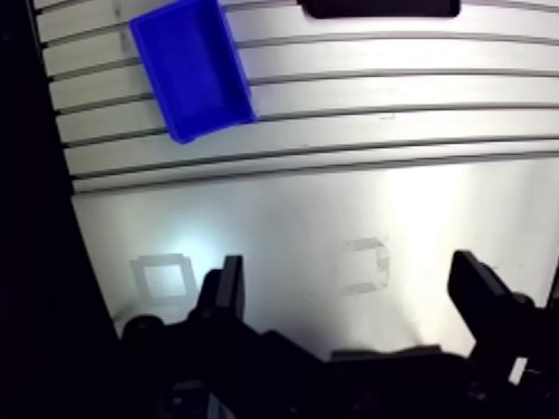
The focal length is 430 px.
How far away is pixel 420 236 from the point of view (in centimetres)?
62.1

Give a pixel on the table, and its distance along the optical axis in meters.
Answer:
(417, 201), 0.596 meters

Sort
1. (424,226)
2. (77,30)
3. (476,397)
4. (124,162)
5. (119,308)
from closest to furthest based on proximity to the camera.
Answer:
(476,397), (77,30), (124,162), (424,226), (119,308)

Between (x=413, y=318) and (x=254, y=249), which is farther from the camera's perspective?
(x=413, y=318)

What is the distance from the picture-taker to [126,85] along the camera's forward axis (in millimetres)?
526

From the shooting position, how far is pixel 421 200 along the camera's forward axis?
596 millimetres

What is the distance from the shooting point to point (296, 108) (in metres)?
0.55

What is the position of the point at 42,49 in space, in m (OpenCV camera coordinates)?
(-0.328, -0.224, 0.500)

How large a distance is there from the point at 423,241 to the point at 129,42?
504 mm

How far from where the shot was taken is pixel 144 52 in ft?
1.45

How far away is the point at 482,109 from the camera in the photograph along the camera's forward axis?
552 millimetres

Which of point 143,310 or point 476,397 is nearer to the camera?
point 476,397

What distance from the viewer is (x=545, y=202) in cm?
60.1

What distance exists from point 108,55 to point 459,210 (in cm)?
54.3

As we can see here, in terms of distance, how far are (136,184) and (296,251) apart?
25.0cm

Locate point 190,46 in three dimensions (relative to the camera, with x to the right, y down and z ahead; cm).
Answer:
(-11.2, -20.7, 50.5)

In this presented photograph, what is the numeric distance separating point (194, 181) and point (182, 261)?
12.8cm

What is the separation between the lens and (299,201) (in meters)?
0.59
